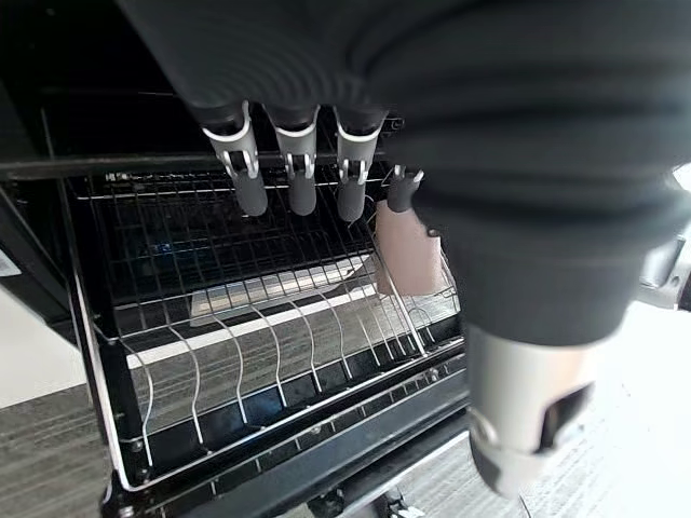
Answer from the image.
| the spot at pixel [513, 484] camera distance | 0.079 metres |
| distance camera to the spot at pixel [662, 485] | 1.122 metres |
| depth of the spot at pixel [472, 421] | 0.081 metres |
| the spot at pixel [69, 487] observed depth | 0.559 metres |
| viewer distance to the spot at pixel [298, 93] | 0.073 metres |
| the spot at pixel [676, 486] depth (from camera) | 1.148 metres |
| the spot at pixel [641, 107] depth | 0.039 metres |
